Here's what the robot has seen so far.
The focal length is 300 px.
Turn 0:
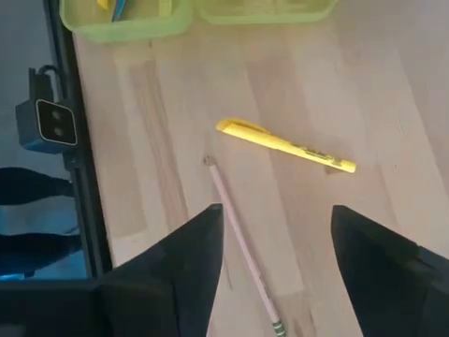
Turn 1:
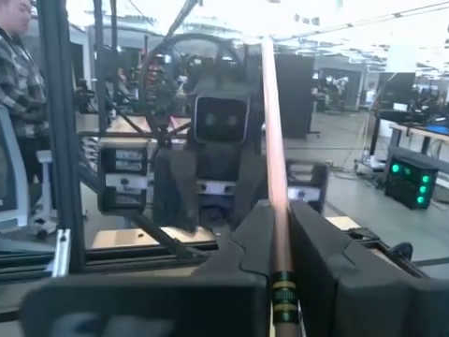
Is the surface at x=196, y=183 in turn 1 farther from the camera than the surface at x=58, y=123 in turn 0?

No

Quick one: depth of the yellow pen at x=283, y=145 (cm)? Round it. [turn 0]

28cm

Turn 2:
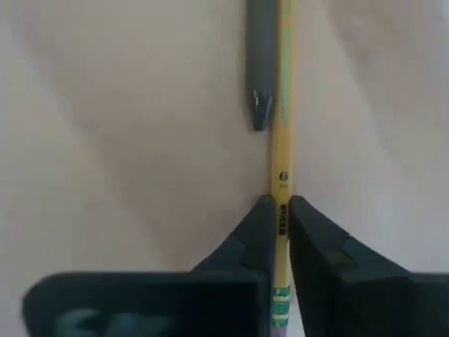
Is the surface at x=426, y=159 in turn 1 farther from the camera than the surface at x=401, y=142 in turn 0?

Yes

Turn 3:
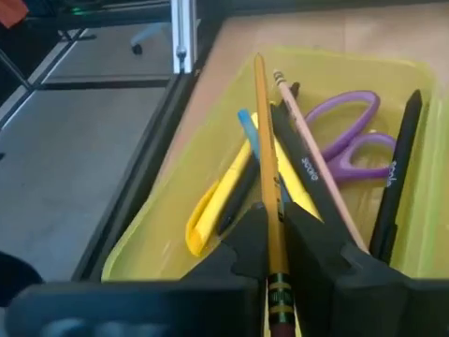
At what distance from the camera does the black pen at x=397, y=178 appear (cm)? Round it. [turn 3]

17cm

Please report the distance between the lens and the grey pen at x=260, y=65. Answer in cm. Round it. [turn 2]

9cm

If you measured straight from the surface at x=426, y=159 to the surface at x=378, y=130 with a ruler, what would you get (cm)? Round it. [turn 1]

107cm

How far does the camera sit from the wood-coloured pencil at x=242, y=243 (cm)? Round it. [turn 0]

28cm

